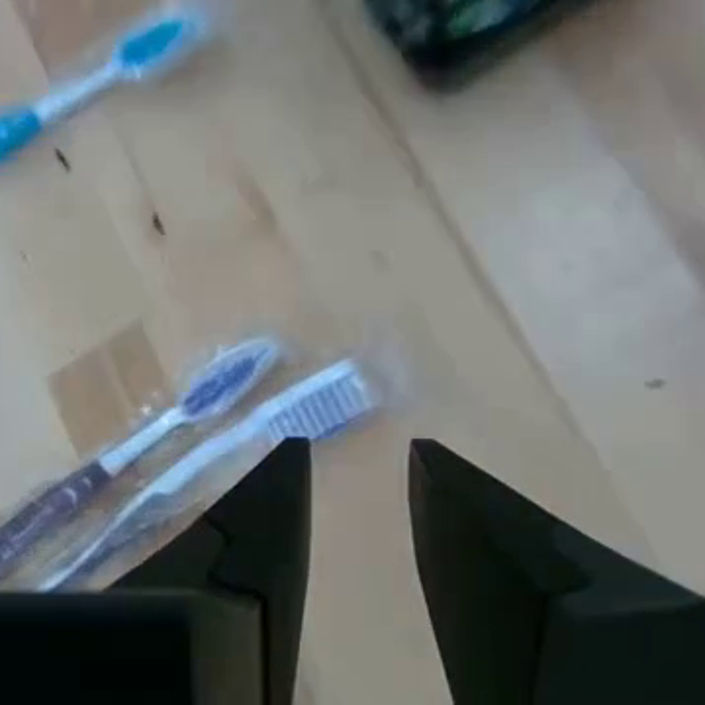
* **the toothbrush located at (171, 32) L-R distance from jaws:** left 2.0 in
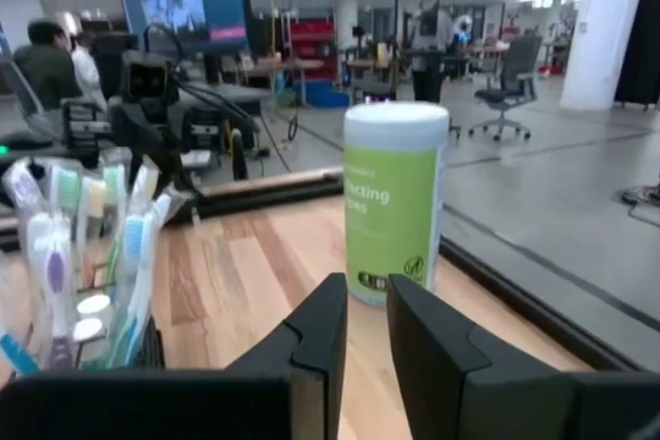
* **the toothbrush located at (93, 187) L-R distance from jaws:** left 7.4 in
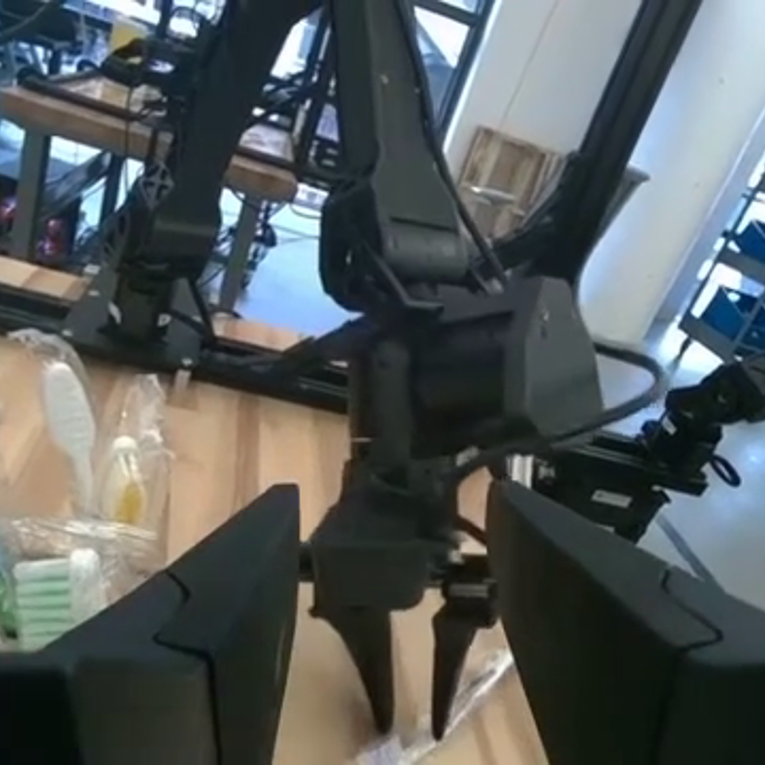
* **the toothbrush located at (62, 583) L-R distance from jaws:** left 2.5 in
